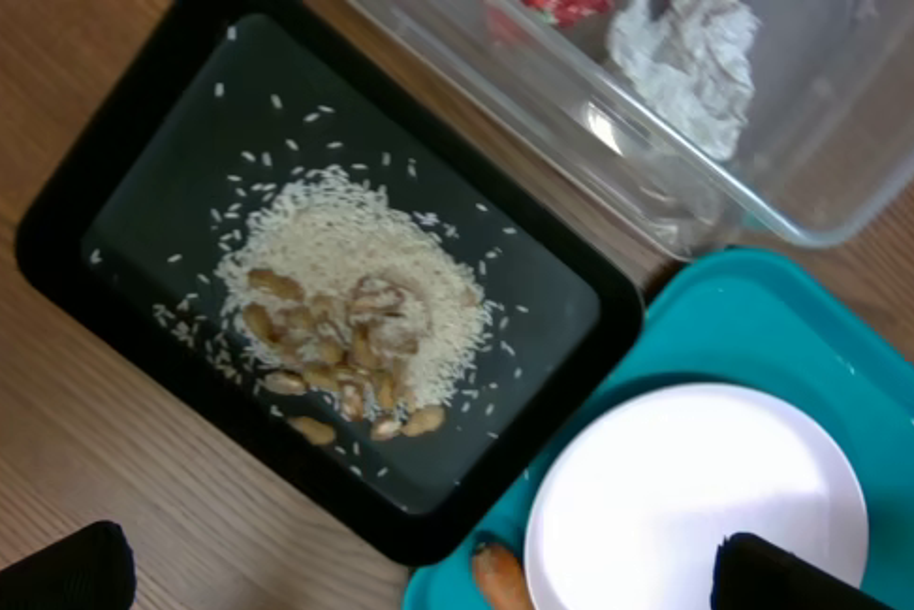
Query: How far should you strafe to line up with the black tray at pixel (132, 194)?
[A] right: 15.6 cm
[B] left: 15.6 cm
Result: B
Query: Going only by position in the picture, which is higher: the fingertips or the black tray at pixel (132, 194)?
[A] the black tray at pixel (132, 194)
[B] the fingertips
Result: A
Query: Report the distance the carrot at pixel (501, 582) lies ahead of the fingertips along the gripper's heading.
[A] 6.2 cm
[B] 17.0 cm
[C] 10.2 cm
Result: B
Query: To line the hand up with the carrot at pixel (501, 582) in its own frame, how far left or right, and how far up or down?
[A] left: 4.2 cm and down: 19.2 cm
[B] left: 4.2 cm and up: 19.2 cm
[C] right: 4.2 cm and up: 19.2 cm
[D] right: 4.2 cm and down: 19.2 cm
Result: D
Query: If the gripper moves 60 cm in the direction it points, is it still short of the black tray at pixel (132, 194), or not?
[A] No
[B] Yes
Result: A
